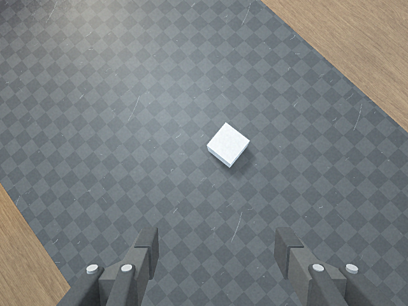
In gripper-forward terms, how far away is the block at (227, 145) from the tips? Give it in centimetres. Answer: 25.5
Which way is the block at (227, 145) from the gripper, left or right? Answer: right
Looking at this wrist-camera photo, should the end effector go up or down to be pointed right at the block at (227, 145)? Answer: up
